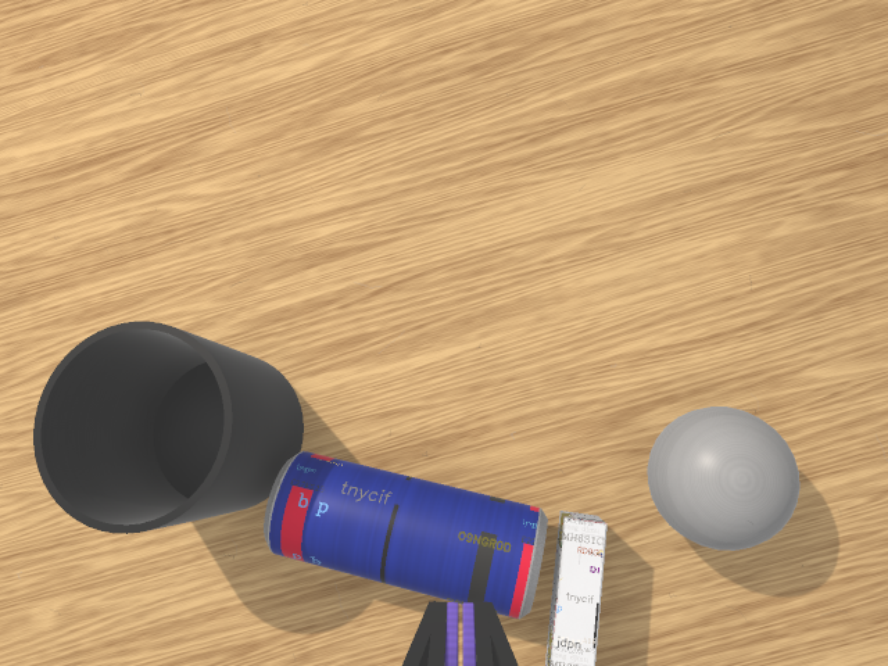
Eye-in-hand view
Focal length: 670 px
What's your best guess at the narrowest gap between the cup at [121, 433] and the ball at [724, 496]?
about 18.4 cm
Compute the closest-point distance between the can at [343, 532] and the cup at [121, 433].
about 0.6 cm
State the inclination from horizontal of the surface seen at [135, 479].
about 90°
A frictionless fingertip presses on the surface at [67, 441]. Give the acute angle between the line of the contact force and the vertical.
about 90°
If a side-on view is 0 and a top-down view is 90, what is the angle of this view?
about 78°
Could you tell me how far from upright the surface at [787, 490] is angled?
about 48°
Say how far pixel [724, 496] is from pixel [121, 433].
about 29.9 cm
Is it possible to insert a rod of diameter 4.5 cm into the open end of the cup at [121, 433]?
yes
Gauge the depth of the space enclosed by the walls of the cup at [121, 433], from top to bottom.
about 9.1 cm
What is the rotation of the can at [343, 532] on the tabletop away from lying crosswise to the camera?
about 13°
